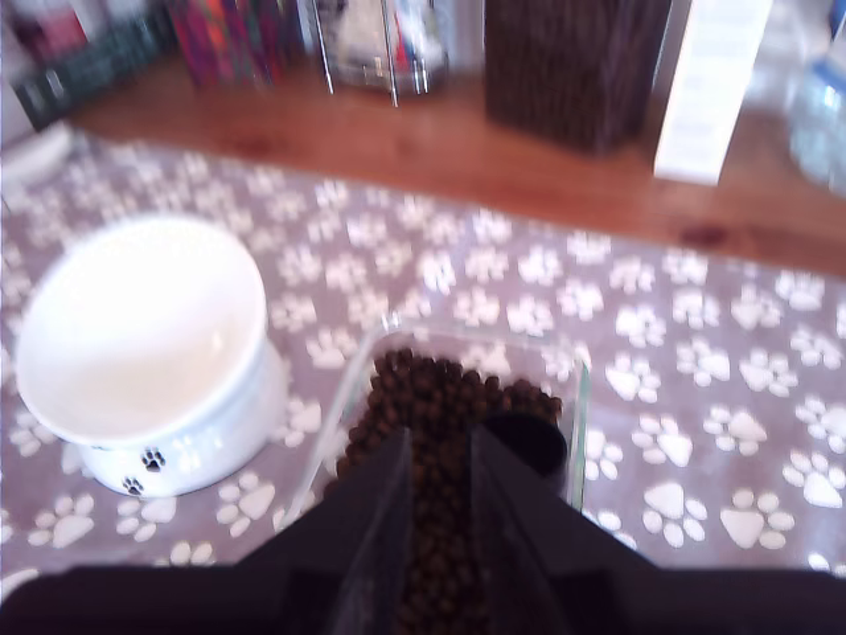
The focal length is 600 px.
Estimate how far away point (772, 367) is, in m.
0.36
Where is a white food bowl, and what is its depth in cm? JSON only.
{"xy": [148, 363], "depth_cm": 33.8}
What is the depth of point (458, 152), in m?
0.56
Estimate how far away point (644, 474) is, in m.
0.32
